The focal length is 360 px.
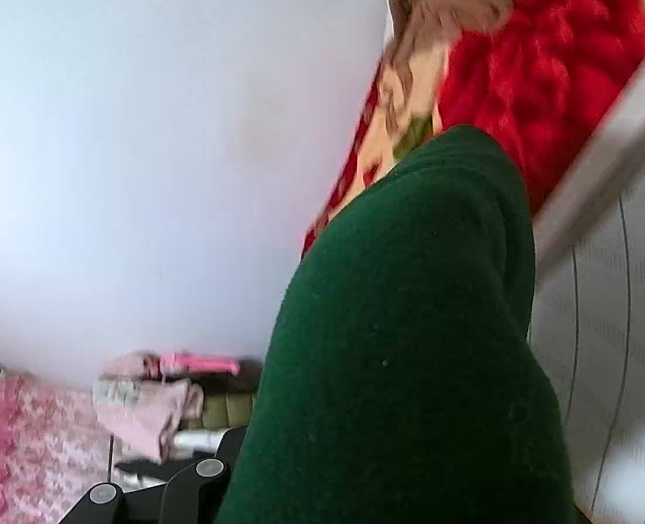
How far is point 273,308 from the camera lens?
1675 mm

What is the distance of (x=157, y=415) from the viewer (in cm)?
172.0

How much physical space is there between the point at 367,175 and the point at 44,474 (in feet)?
9.068

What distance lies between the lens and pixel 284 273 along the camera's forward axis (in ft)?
4.988

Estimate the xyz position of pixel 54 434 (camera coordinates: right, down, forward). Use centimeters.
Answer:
(-195.4, 117.4, 185.8)

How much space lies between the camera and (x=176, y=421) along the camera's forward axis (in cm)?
172.0

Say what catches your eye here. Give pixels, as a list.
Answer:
- pink curtain [24,473]

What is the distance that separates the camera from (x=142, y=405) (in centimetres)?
177.1

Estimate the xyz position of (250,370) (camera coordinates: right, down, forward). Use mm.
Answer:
(-430, 638, 2054)

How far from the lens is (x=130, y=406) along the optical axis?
5.823 ft

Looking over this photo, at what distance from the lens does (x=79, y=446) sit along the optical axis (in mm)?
1891

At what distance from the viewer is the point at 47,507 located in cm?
151.5
